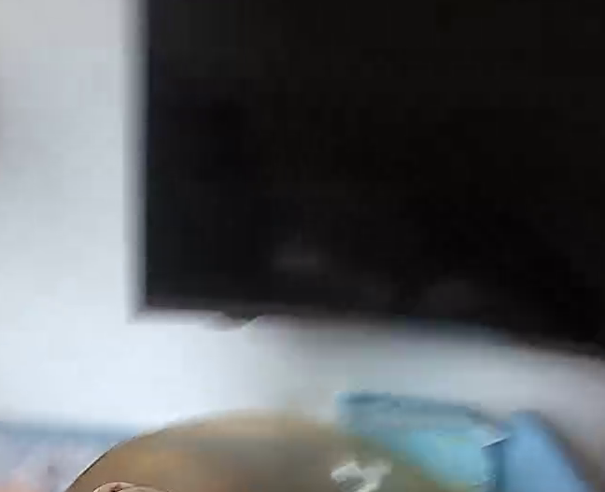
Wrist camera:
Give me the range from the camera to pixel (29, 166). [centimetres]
42.6 cm
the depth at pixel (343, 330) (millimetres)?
500 mm
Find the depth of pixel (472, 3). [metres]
0.336 m
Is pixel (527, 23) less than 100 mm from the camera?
no
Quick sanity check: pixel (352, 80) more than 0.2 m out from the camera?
yes
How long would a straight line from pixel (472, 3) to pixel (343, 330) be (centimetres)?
29.6 cm
